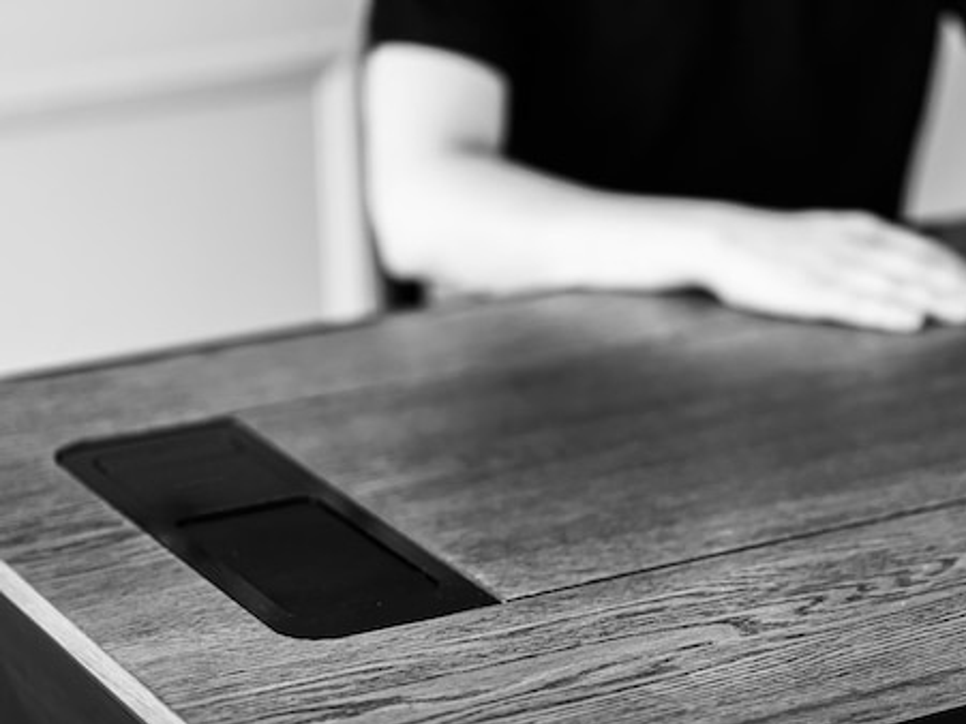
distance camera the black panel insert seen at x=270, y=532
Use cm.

About 177.6cm.

